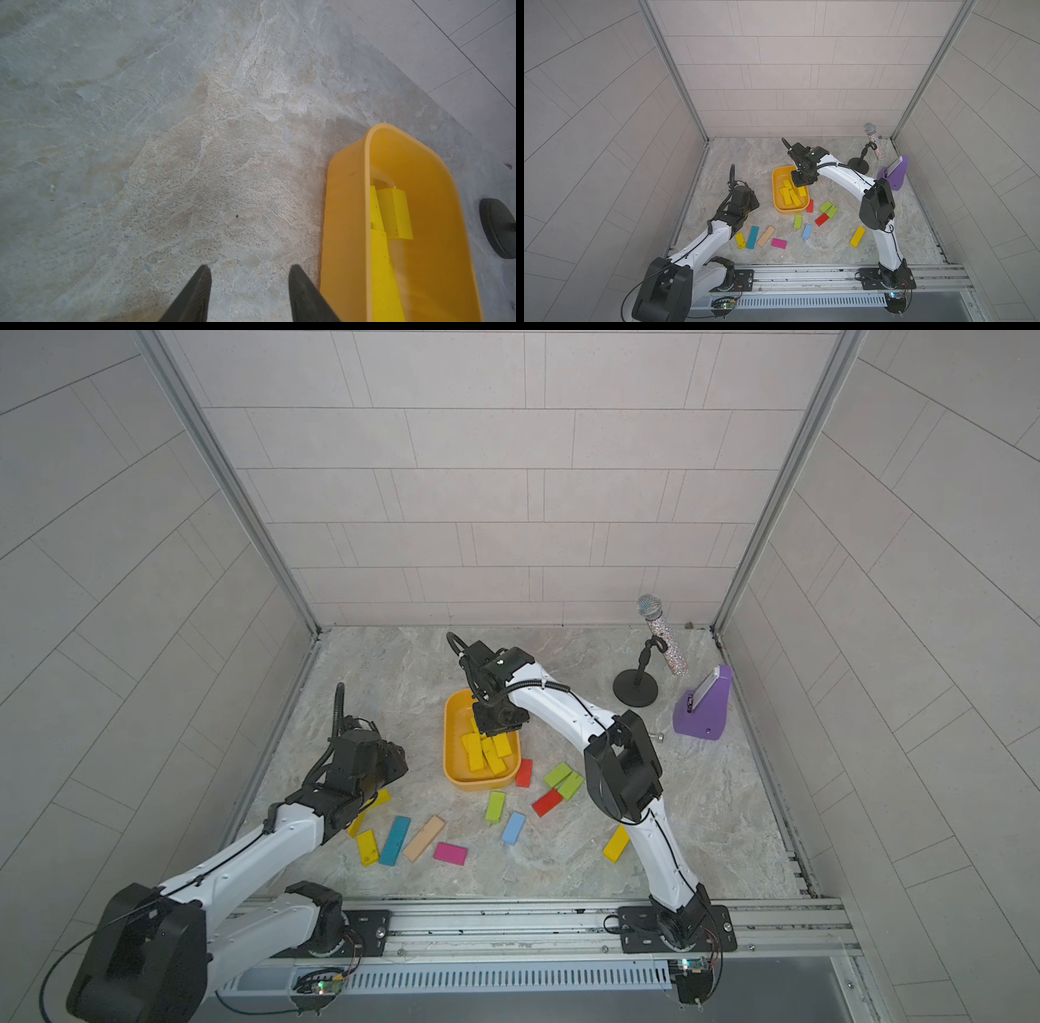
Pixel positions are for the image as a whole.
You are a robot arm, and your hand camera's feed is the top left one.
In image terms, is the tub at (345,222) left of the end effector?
no
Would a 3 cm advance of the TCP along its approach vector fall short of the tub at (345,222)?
yes
